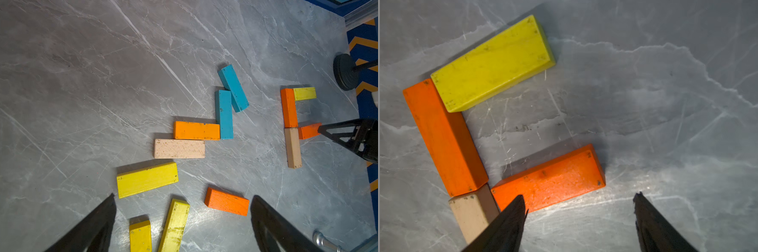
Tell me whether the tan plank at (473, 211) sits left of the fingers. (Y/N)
Y
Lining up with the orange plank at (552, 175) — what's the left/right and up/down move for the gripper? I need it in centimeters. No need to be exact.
left by 2 centimetres, up by 0 centimetres
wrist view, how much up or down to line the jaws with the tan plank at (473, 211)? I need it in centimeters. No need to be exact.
down by 3 centimetres
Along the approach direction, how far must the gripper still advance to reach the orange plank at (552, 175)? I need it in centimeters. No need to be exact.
2 centimetres
